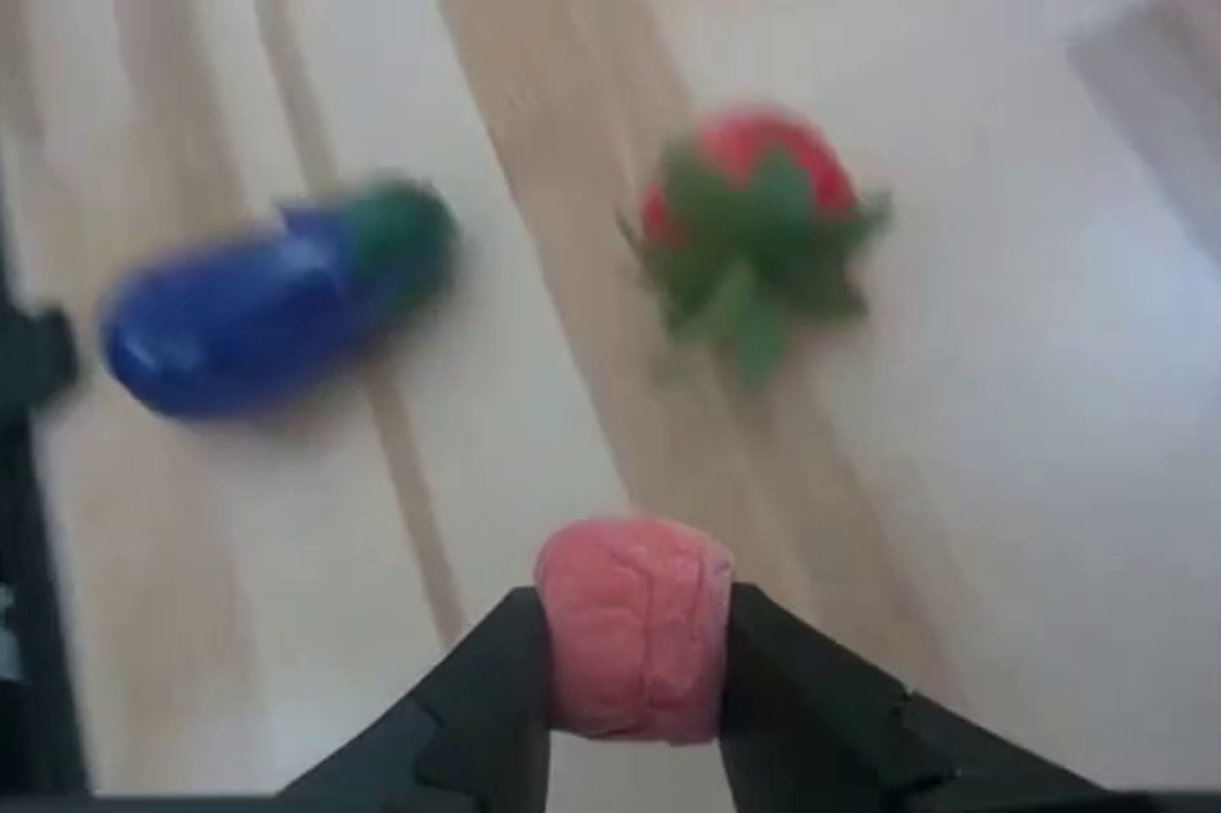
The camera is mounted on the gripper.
Q1. Exchanging the eggplant with the strawberry @ 757,219, does the strawberry @ 757,219 travel toward the image's right or left side?
A1. left

Q2. If someone blew on the eggplant from the side facing the middle of the photo, which way would it drift in the image, right or left?
A2. left

